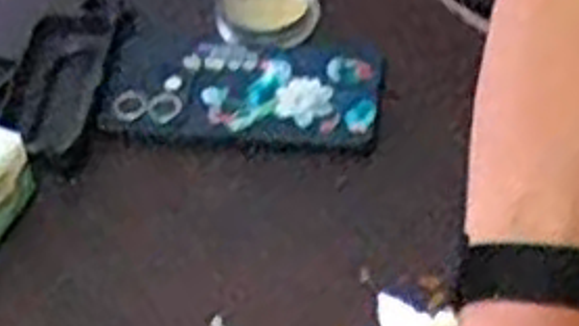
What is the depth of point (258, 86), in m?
0.72
